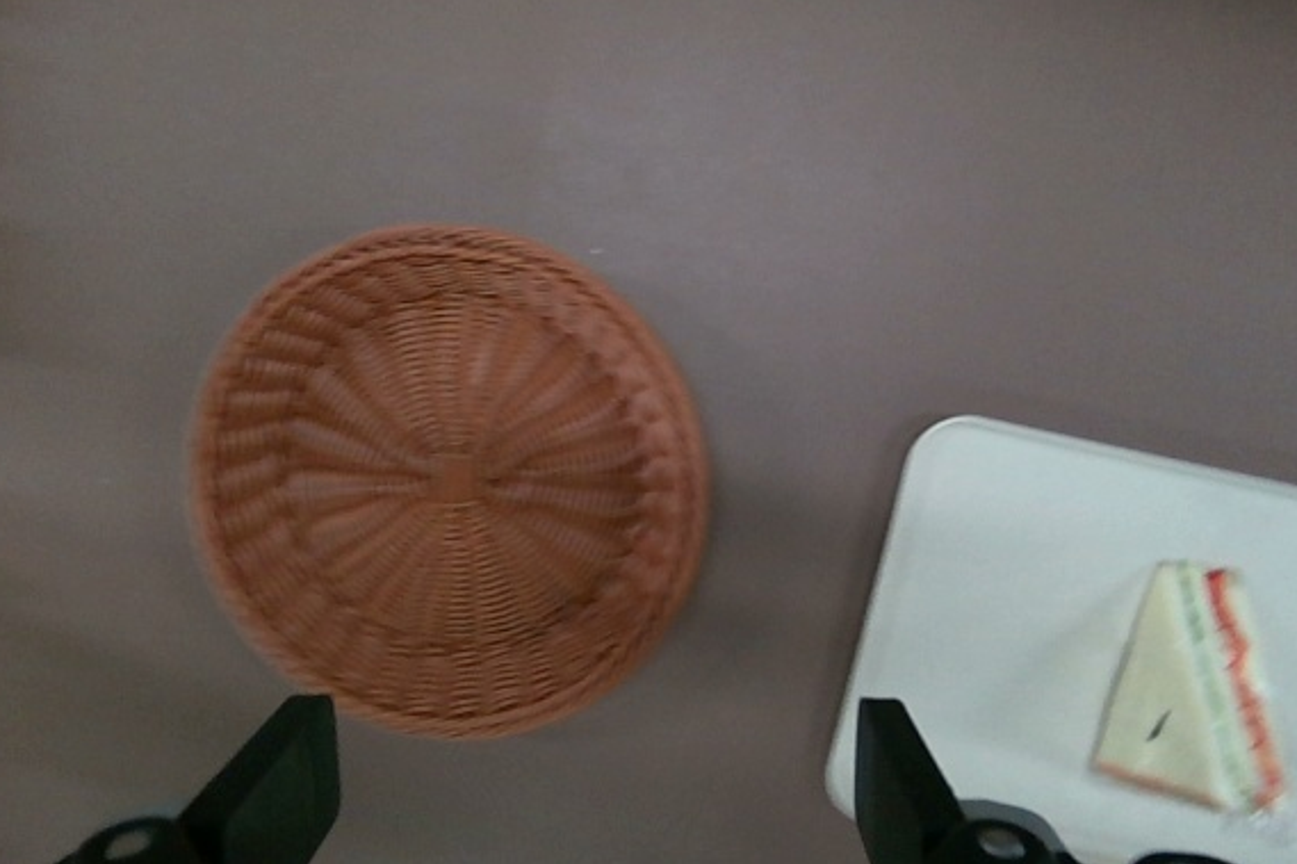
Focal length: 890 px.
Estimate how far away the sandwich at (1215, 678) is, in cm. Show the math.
Actual size ≈ 14.1 cm
Opposite edges: (1179, 800), (1242, 590)
Size in pixels = √((1242 - 1179)² + (800 - 590)²) = 219 px
Distance = focal length × actual size / size in pixels = 890 × 14.1 / 219 = 57.3 cm
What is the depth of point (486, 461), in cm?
52.8
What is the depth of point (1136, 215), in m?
0.518
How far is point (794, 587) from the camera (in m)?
0.550
